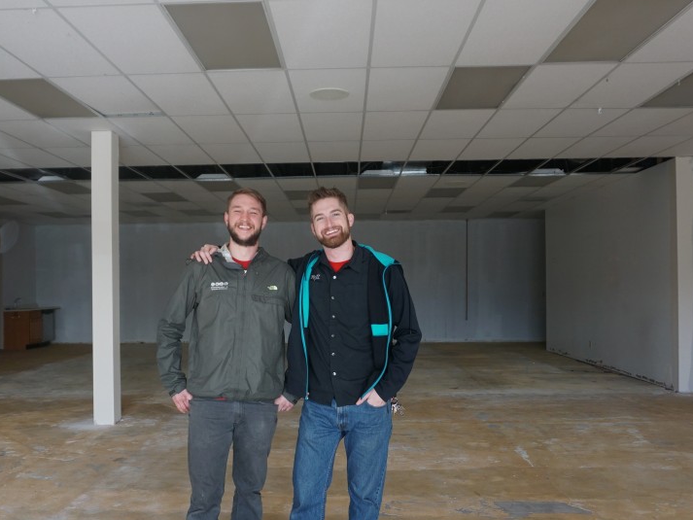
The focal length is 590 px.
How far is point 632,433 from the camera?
16.8 ft

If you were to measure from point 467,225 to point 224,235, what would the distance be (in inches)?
224

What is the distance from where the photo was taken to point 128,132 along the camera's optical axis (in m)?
5.81

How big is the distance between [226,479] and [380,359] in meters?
2.16

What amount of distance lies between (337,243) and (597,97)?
3.70 meters

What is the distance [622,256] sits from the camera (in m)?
8.72

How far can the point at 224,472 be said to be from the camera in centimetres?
231

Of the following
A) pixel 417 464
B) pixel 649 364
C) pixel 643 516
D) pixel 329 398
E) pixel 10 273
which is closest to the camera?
pixel 329 398

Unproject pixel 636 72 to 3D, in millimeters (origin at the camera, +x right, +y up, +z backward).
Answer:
(2121, 1373, -4515)

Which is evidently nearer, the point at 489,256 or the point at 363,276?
the point at 363,276

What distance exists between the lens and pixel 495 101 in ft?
16.8

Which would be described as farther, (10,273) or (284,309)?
(10,273)

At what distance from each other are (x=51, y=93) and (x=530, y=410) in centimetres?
537

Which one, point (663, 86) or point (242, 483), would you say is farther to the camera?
point (663, 86)

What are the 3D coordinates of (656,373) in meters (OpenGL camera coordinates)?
(3.95, -1.46, -7.70)

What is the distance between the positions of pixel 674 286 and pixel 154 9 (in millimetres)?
6627

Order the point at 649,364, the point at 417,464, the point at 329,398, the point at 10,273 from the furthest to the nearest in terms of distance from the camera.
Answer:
1. the point at 10,273
2. the point at 649,364
3. the point at 417,464
4. the point at 329,398

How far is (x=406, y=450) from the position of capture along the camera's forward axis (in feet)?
15.2

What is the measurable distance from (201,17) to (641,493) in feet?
12.8

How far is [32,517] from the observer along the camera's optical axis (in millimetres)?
3147

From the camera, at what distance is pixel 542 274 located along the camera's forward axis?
1394 cm

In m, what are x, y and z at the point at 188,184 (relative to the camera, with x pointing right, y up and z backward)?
(-2.36, 1.12, -8.72)

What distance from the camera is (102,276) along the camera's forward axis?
5527 millimetres
